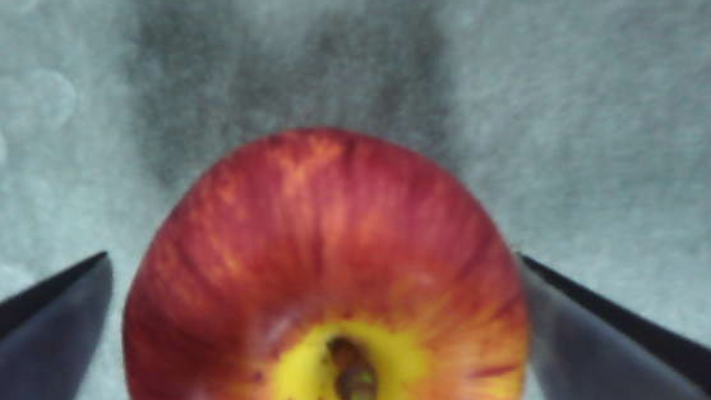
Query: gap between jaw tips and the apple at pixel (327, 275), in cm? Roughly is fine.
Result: 4 cm.
